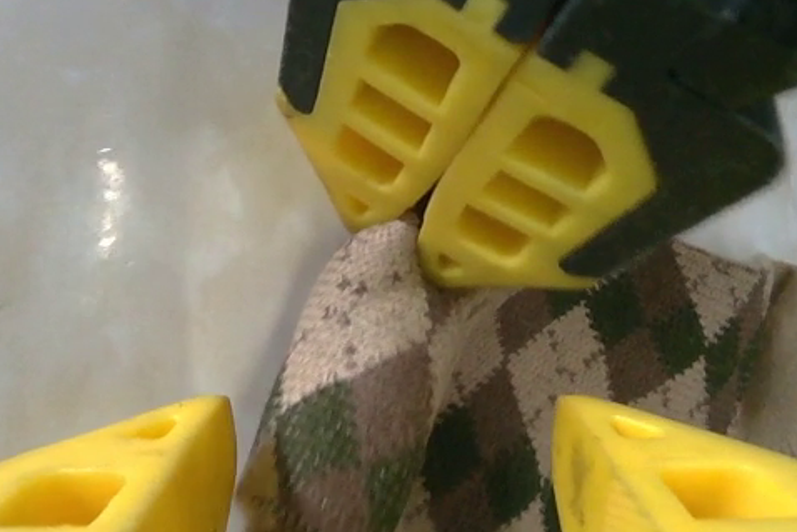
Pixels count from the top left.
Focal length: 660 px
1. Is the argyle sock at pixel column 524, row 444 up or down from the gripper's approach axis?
It's down.
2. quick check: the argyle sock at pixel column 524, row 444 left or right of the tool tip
Hmm, right.
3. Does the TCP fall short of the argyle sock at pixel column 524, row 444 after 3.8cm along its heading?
No
